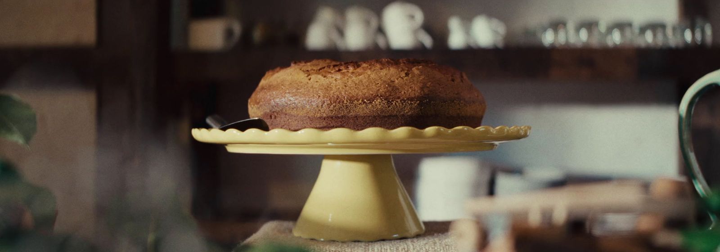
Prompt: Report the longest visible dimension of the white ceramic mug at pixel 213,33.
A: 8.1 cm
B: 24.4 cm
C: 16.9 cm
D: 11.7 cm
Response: D

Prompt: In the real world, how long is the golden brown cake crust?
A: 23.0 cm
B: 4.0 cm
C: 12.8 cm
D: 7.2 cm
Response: A

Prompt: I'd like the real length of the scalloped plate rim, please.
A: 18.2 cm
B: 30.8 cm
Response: B

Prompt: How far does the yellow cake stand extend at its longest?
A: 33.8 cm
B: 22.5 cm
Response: A

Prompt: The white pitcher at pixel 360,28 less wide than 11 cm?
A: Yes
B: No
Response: A

